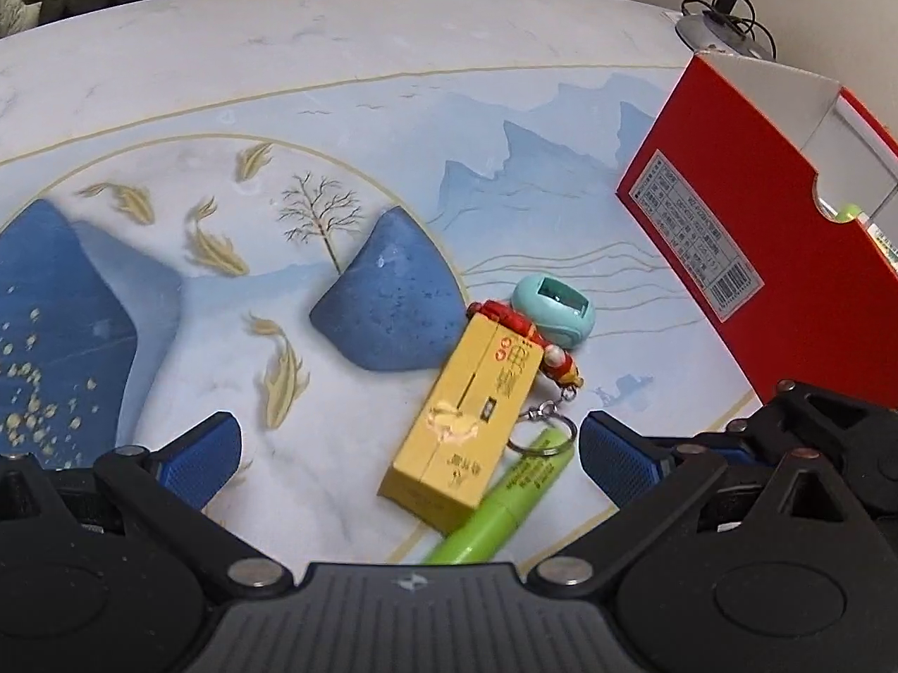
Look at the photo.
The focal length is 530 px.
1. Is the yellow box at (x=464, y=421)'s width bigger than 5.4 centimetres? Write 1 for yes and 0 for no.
0
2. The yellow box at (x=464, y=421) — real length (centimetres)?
7.9
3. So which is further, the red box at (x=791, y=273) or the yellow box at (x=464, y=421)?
red box
